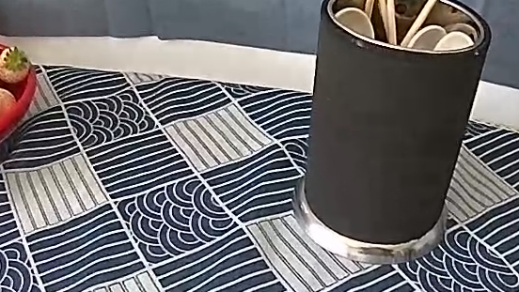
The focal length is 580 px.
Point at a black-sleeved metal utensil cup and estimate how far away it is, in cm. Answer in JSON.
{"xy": [391, 109], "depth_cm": 32.7}
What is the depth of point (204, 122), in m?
0.514
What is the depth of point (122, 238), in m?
0.407
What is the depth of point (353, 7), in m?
0.368
